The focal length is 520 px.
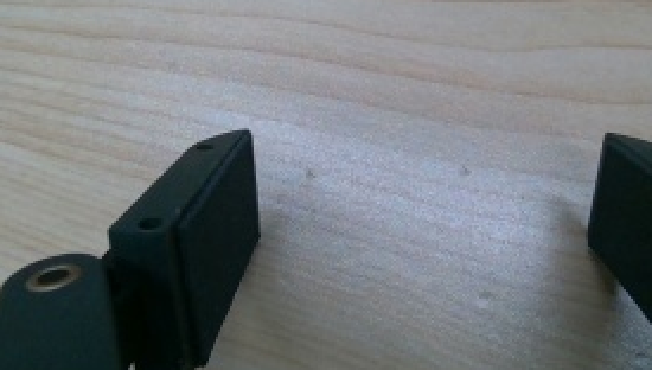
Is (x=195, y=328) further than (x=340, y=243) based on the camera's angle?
No

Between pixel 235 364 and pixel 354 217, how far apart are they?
3.5 centimetres

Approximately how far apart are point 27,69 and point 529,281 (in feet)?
0.411

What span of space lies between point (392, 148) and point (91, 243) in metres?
0.065

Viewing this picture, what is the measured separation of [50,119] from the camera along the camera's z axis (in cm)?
12.4

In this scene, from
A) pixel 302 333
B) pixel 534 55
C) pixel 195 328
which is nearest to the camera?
pixel 195 328

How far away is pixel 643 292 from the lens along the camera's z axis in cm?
7.4

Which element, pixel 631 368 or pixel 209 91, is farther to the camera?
pixel 209 91

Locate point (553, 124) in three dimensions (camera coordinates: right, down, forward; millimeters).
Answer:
(52, -14, 111)

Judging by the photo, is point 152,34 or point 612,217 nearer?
point 612,217

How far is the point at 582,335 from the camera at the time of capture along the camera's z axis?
0.093m

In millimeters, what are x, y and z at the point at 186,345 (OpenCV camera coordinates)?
(-18, 20, 70)

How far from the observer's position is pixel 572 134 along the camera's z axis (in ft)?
0.361

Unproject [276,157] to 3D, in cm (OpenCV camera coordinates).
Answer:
(-1.1, -0.6, 11.5)

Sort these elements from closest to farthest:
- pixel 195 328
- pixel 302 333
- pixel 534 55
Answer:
pixel 195 328 → pixel 302 333 → pixel 534 55

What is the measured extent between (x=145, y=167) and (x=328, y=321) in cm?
5.2

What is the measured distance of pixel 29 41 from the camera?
135 millimetres

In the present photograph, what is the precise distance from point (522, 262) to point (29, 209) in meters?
0.102

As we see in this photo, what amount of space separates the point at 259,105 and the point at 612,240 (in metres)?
0.079

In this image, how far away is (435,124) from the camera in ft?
0.375

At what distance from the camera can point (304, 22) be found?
13.0cm

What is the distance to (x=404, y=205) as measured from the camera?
0.107 metres

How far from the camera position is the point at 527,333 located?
3.70 inches
